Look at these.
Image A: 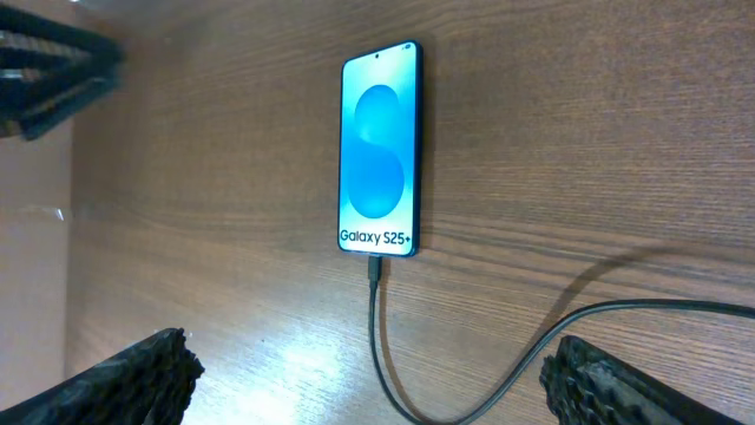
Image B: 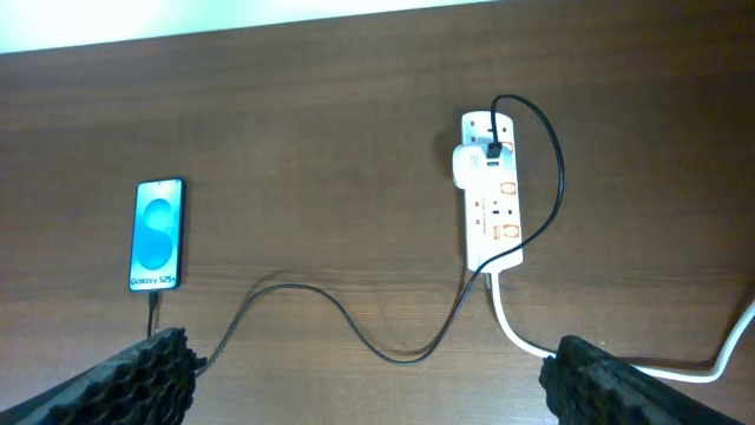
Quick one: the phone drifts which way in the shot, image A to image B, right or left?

left

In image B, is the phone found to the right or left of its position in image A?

left

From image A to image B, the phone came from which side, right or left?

right

